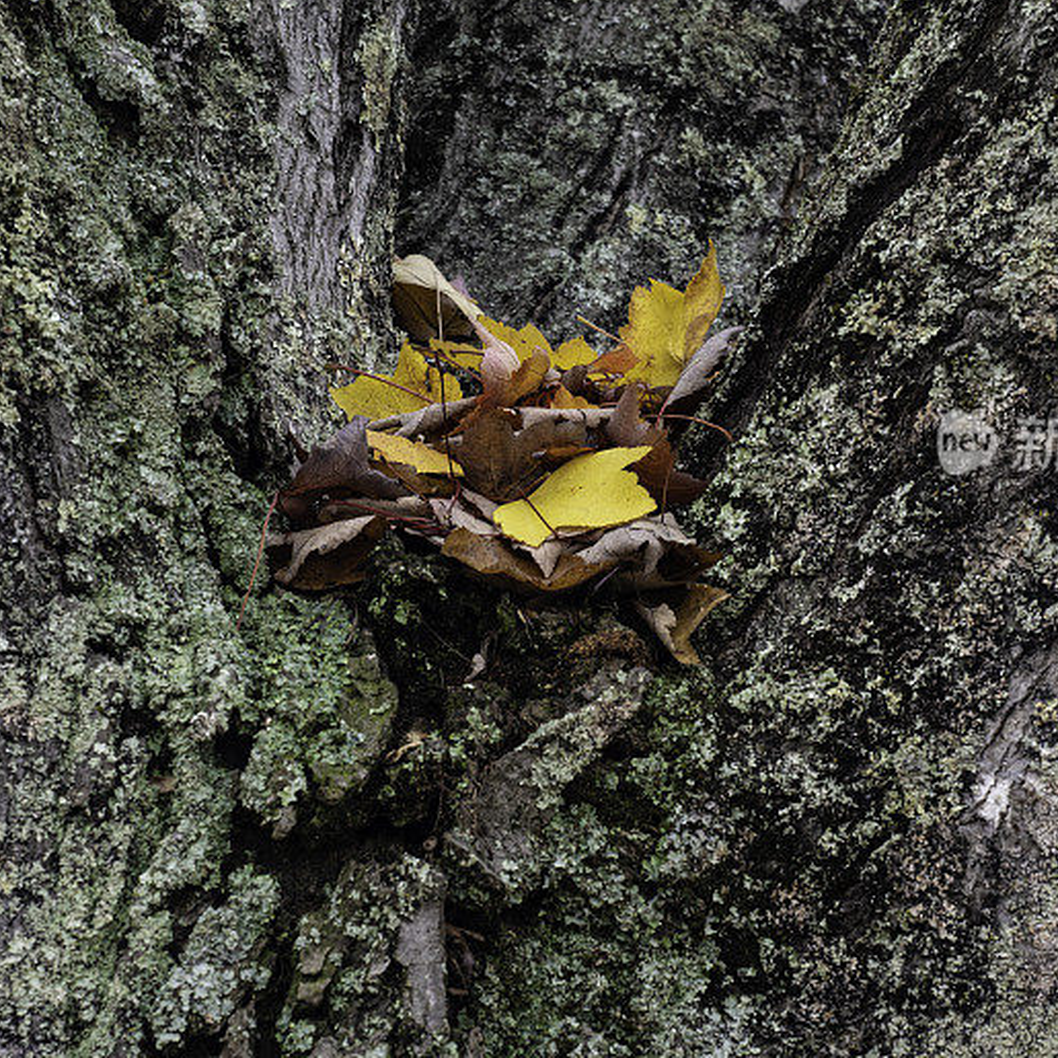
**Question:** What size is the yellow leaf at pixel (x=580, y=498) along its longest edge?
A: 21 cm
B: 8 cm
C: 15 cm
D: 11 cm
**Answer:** B

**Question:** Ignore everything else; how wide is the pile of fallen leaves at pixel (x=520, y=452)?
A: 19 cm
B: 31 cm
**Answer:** A

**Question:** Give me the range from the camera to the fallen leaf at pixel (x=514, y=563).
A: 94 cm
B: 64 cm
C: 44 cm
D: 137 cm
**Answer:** B

